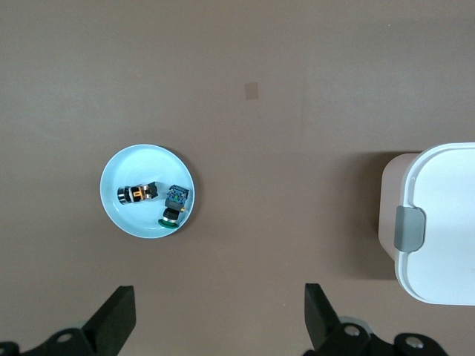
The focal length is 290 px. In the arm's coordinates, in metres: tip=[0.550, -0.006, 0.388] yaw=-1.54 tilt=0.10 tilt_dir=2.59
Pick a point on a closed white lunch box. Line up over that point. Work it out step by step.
Closed white lunch box: pixel (445, 222)
Spot straight below the gripper: (246, 177)
Gap right in the image ~ 0.285 m
Gap up in the image ~ -0.044 m
Image right, in the arm's axes = (cos(yaw), sin(yaw)) = (cos(-1.54), sin(-1.54)) = (0.031, -1.000)
Image up, in the arm's axes = (-sin(yaw), cos(yaw)) = (1.000, 0.031)
Move = gap right * image right + gap up * image up = 0.285 * (0.031, -1.000) + (-0.044) * (1.000, 0.031) = (-0.035, -0.286) m
Target = tip + move = (0.550, -0.006) + (-0.035, -0.286) = (0.515, -0.292) m
Length of the move = sqrt((-0.035)**2 + (-0.286)**2) = 0.288 m
Lined up already (within 0.02 m)? 0.288 >= 0.02, so no
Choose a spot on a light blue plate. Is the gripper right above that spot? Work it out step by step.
Light blue plate: pixel (140, 163)
Spot straight below the gripper: (246, 177)
Gap right in the image ~ -0.205 m
Gap up in the image ~ 0.031 m
Image right, in the arm's axes = (cos(yaw), sin(yaw)) = (cos(-1.54), sin(-1.54)) = (0.031, -1.000)
Image up, in the arm's axes = (-sin(yaw), cos(yaw)) = (1.000, 0.031)
Move = gap right * image right + gap up * image up = -0.205 * (0.031, -1.000) + 0.031 * (1.000, 0.031) = (0.025, 0.206) m
Target = tip + move = (0.550, -0.006) + (0.025, 0.206) = (0.575, 0.200) m
Length of the move = sqrt(0.025**2 + 0.206**2) = 0.208 m
Lined up (within 0.02 m)? 0.208 >= 0.02, so no
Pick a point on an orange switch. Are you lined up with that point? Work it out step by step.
Orange switch: pixel (137, 193)
Spot straight below the gripper: (246, 177)
Gap right in the image ~ -0.201 m
Gap up in the image ~ -0.022 m
Image right, in the arm's axes = (cos(yaw), sin(yaw)) = (cos(-1.54), sin(-1.54)) = (0.031, -1.000)
Image up, in the arm's axes = (-sin(yaw), cos(yaw)) = (1.000, 0.031)
Move = gap right * image right + gap up * image up = -0.201 * (0.031, -1.000) + (-0.022) * (1.000, 0.031) = (-0.028, 0.200) m
Target = tip + move = (0.550, -0.006) + (-0.028, 0.200) = (0.522, 0.194) m
Length of the move = sqrt((-0.028)**2 + 0.200**2) = 0.202 m
Lined up (within 0.02 m)? 0.202 >= 0.02, so no
